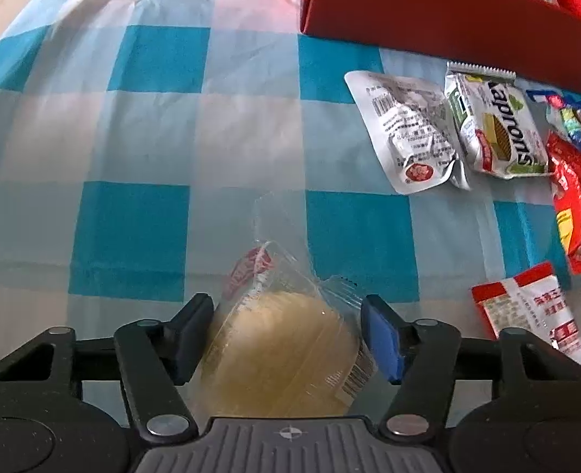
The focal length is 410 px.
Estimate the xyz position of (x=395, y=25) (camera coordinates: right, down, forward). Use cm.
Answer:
(6.6, -13.1, 22.4)

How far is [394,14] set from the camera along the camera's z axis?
21.6 centimetres

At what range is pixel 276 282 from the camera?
0.435 ft

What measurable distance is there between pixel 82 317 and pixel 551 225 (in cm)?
26.2

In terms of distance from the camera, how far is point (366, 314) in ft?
0.414

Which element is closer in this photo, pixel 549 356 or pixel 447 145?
pixel 549 356

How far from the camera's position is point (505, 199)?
0.214 metres

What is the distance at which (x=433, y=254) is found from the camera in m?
0.196

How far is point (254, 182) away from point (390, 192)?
0.228ft

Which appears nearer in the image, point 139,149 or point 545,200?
point 139,149

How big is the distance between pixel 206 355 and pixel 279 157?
113mm

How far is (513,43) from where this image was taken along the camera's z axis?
22.7 centimetres

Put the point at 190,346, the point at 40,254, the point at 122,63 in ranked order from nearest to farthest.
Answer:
the point at 190,346 → the point at 40,254 → the point at 122,63

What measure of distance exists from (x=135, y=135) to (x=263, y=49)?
0.309 ft

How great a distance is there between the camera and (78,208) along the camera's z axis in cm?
17.5

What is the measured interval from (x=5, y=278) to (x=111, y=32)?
0.525 feet

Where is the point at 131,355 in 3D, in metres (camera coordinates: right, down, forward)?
(-0.035, 0.027, 0.083)

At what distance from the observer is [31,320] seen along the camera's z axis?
0.157 metres

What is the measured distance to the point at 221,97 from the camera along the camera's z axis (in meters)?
0.209

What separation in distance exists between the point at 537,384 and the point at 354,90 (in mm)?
189

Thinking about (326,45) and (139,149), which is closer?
(139,149)

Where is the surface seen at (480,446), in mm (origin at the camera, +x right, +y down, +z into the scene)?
(30, 34, 54)

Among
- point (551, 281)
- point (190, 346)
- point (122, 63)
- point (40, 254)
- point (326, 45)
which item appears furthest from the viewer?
point (326, 45)
